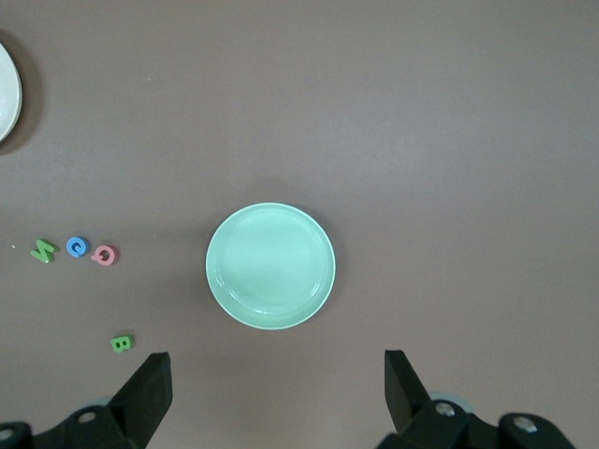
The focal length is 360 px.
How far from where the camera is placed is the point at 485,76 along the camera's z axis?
1.749 feet

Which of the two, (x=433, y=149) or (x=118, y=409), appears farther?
(x=433, y=149)

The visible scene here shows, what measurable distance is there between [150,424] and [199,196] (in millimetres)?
470

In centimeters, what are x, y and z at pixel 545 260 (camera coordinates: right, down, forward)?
(38.2, 5.4, 56.3)

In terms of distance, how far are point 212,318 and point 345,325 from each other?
217mm

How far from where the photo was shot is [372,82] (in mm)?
540

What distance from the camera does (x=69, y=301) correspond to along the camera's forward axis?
0.598m

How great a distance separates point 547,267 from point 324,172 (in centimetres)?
38.2

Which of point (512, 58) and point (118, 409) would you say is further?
point (512, 58)

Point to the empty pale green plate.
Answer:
[270, 267]

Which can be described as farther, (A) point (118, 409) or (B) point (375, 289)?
(B) point (375, 289)

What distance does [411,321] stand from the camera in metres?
0.581

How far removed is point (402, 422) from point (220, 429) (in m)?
0.597

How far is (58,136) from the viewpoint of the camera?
565 mm

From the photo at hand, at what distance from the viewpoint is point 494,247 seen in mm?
563

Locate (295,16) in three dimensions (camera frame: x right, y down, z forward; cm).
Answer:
(-0.9, -31.1, 53.2)

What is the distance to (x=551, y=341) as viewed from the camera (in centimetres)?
57.8

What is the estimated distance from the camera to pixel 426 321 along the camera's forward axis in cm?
58.1
